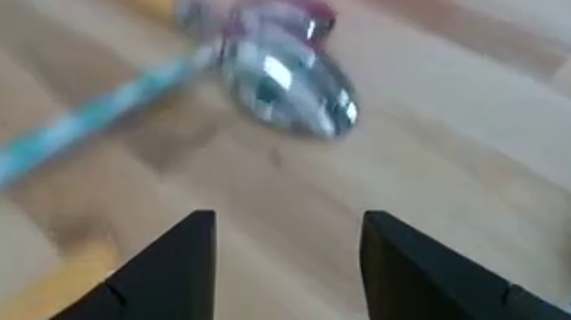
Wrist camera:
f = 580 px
<question>Compared with the light blue spoon @ (x=77, y=123), is the spot at (x=56, y=276) farther from the camera?</question>
<answer>No</answer>
<question>Which is the far one, the orange handle @ (x=40, y=297) or the spot at (x=420, y=246)?</question>
<answer>The orange handle @ (x=40, y=297)</answer>
<question>Quick one: depth of the spot at (x=465, y=88) (mm)?</question>
<answer>243 millimetres</answer>
<question>What's the distance to the spot at (x=136, y=205) from the camera position (mm)?</question>
<answer>200 millimetres</answer>
<question>Let me know the depth of the spot at (x=433, y=134). Give it in mm.</question>
<answer>227 millimetres</answer>
<question>Taking depth into account, what's the distance between the orange handle @ (x=40, y=297) and the light blue spoon @ (x=77, y=123) (mm)?</question>
<answer>71 millimetres</answer>
<question>Along the viewing direction, how far away is the spot at (x=433, y=189) (mm)?</question>
<answer>210 millimetres</answer>
